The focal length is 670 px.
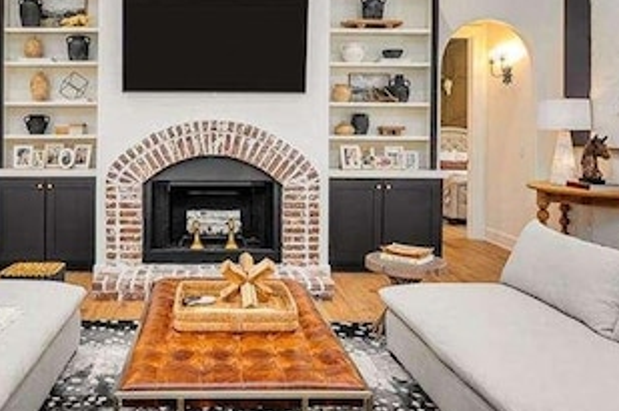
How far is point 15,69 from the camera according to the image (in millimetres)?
5853

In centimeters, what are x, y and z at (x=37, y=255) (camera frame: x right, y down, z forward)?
(-233, 43, 555)

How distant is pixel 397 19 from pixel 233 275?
12.7 feet

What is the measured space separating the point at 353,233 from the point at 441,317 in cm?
288

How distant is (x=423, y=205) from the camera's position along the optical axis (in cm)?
589

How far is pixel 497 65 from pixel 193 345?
571 cm

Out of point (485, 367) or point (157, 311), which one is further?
point (157, 311)

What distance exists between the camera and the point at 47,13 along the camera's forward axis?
19.1ft

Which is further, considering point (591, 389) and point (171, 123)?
point (171, 123)

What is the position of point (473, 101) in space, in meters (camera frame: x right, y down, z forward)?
(1.83, -1.19, 7.73)

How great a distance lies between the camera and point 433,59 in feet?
19.9

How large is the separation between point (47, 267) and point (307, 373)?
2.44 m

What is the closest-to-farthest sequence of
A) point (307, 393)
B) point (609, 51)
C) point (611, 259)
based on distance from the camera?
1. point (307, 393)
2. point (611, 259)
3. point (609, 51)

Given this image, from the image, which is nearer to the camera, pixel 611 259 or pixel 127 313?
pixel 611 259

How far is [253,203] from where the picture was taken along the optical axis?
5530 mm

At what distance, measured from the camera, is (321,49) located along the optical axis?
516 centimetres

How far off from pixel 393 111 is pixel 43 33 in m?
3.27

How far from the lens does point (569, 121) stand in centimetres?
515

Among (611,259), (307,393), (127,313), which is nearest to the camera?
(307,393)

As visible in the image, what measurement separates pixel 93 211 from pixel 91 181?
0.26 meters

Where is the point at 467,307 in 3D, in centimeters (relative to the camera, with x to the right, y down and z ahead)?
(70, 45, 311)

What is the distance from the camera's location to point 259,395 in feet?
7.02

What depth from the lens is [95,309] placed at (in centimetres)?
447
